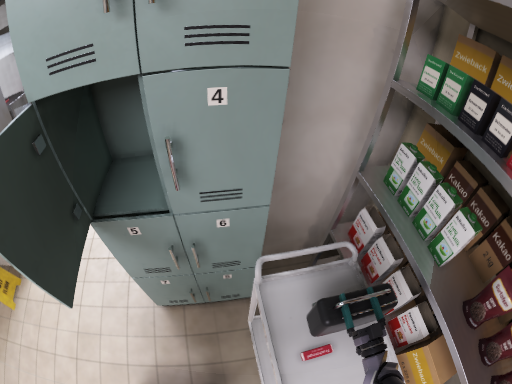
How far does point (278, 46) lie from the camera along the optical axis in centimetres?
39.1

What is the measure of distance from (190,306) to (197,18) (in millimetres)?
1490

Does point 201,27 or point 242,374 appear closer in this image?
point 201,27

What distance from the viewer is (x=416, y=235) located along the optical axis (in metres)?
0.667

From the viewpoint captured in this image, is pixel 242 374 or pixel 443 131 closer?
pixel 443 131

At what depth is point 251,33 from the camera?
36.4 cm

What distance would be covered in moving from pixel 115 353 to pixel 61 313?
0.551 m

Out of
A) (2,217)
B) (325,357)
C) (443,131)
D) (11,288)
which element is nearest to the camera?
(2,217)

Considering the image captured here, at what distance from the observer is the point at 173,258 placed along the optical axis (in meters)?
0.771

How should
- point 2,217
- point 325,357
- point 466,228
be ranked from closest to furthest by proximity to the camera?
point 2,217
point 466,228
point 325,357

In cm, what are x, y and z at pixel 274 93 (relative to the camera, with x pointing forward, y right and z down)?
(46.5, 3.9, -21.0)

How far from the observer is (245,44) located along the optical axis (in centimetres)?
37.8

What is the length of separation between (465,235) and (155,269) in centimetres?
112.9

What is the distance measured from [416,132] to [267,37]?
98.8 cm

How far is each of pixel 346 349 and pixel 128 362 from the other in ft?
4.128

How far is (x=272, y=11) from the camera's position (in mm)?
338

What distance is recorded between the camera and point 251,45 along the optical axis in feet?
1.252

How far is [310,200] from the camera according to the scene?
4.267ft

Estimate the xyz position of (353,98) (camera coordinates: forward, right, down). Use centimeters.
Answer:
(87.3, 41.3, -39.6)

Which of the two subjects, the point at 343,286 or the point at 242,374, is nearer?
the point at 343,286

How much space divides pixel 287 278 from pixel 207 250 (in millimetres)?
314

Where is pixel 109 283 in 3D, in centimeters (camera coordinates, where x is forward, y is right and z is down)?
(135.8, -105.4, 65.8)

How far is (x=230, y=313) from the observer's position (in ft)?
4.366
